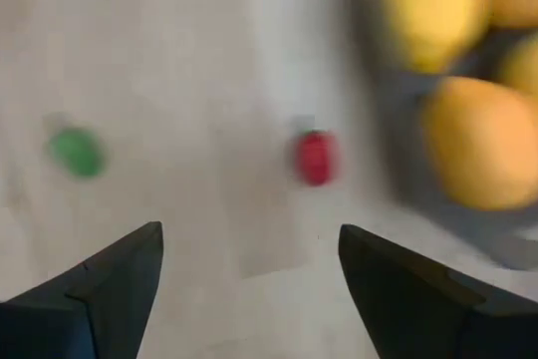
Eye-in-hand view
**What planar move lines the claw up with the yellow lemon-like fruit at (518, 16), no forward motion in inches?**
right 5.4 in / up 3.0 in

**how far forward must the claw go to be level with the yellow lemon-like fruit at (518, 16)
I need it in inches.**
approx. 3.4 in

